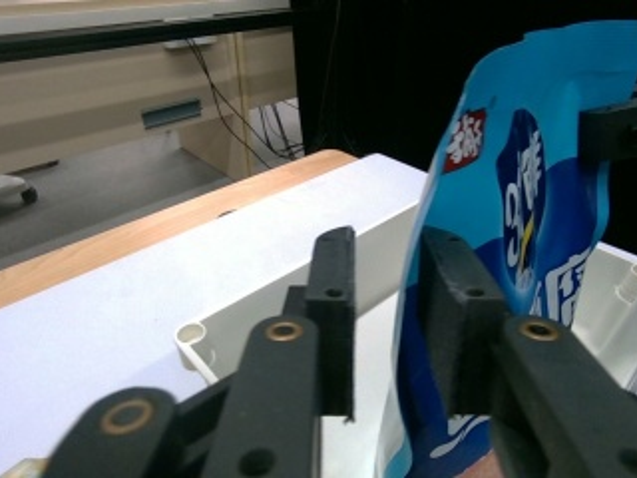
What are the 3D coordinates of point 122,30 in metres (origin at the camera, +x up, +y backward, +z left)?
(0.476, -1.008, 0.447)

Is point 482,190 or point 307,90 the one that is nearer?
point 482,190

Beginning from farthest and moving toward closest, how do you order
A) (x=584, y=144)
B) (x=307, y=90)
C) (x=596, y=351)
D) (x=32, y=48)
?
(x=307, y=90) → (x=32, y=48) → (x=596, y=351) → (x=584, y=144)

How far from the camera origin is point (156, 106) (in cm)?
146.0

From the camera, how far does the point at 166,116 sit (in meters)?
1.495

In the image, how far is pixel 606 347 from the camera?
0.329m

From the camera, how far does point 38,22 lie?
44.07 inches

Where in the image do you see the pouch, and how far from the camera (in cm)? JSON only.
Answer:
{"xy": [540, 180], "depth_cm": 16.0}

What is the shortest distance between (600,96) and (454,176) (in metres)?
0.101

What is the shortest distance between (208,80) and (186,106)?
11.9cm

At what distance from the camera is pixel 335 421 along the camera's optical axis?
0.296 m

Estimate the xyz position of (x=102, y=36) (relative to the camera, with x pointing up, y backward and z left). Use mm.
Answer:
(451, -985, 480)

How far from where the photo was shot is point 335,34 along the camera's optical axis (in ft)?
4.420

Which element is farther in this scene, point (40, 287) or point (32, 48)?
point (32, 48)

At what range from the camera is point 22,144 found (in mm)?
1266

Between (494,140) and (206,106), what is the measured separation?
1.575 metres

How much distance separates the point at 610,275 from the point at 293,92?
1631mm

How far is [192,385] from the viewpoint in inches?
12.88
